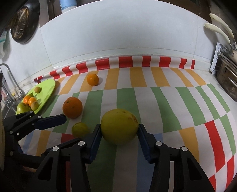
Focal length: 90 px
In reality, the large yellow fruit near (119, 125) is 46 mm wide.
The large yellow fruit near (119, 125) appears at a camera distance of 99 mm.
